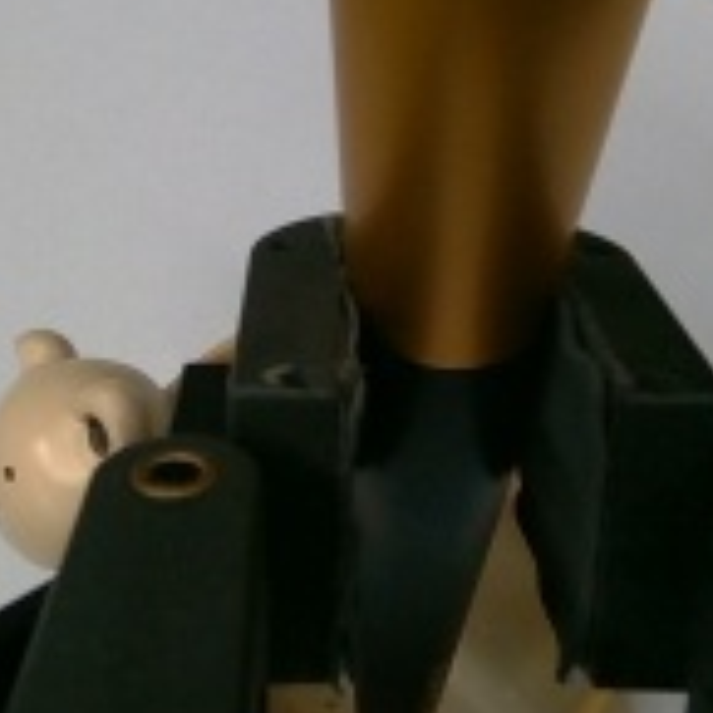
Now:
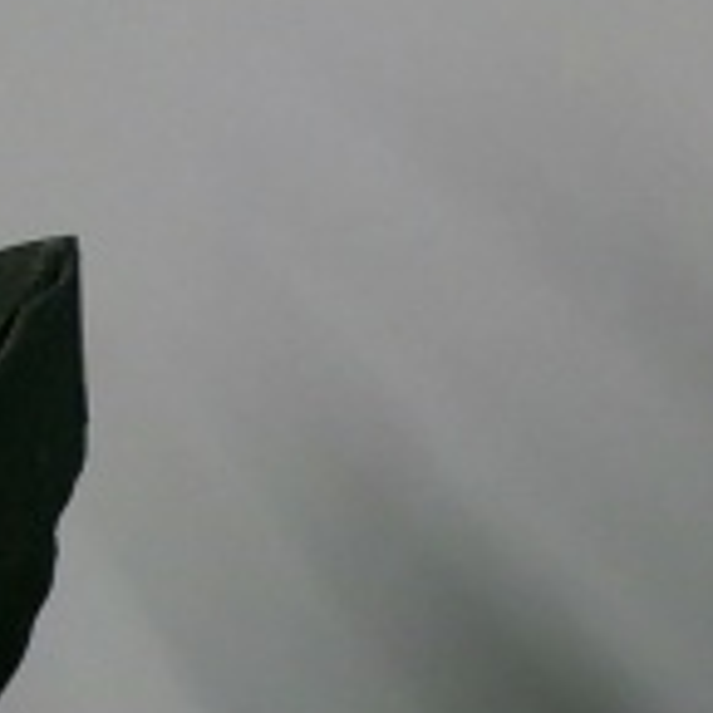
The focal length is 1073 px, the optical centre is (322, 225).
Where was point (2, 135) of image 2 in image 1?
out of view
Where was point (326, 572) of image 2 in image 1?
out of view
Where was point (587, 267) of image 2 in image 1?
out of view
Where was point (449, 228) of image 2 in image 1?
out of view
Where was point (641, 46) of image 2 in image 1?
out of view
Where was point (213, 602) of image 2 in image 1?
out of view
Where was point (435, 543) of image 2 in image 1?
out of view
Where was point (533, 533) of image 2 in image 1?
out of view
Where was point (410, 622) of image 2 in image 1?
out of view
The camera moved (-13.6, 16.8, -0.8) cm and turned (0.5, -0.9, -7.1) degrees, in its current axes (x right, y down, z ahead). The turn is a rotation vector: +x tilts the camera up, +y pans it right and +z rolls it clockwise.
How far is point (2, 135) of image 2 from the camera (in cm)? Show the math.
Same point in image 1: out of view, so can't triangulate
Depth by eye ≈ 21.2 cm
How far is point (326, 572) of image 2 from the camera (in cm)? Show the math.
Same point in image 1: out of view, so can't triangulate
Depth by eye ≈ 15.1 cm
